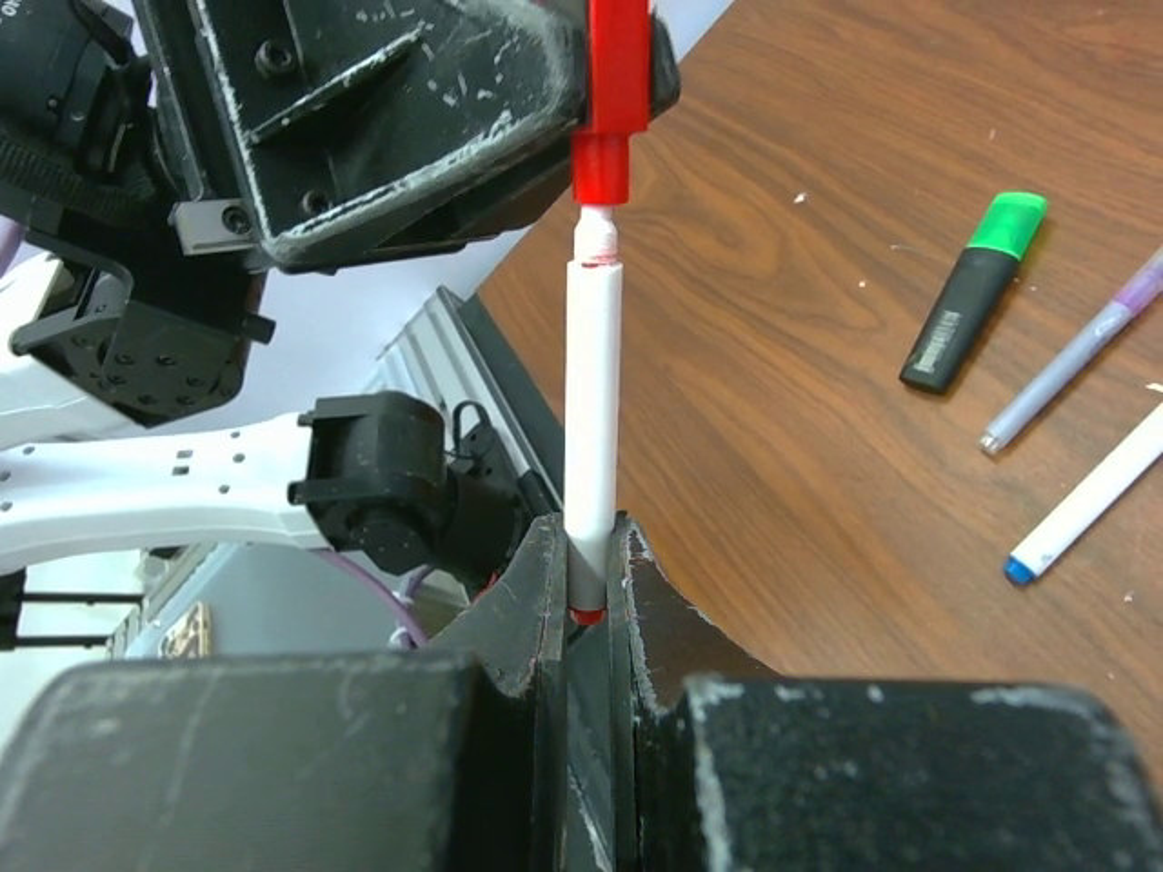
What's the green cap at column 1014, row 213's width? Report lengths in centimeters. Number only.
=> 2.4
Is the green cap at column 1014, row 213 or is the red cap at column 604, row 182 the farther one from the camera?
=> green cap
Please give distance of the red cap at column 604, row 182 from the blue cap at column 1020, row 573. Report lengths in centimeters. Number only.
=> 26.4
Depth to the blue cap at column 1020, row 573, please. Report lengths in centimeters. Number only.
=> 28.7
